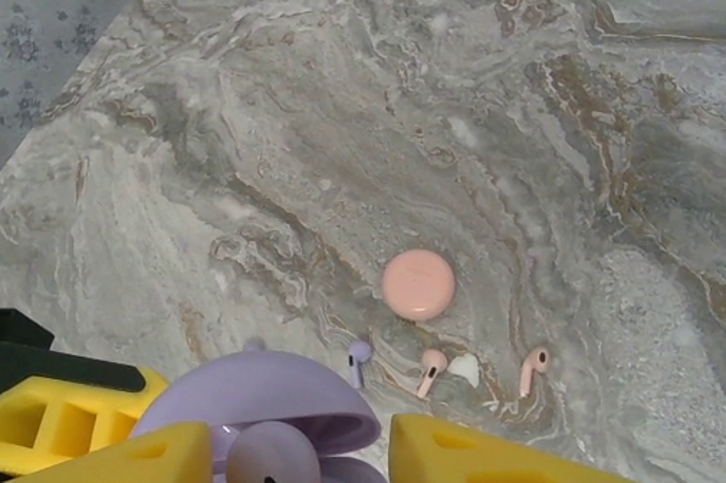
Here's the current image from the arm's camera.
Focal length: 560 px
If a flash went off at the camera, which object would its light reach last, the pink disc or the pale earbud seen at (270, 466)?
=> the pink disc
If I tell a helper to swap the pale earbud seen at (270, 466) with the pink disc, in which direction would they carry the pink disc across the image, left or right?
=> left
In 'from the camera, the pink disc is on the ___ of the pale earbud seen at (270, 466)', which option is correct, right or left?
=> right
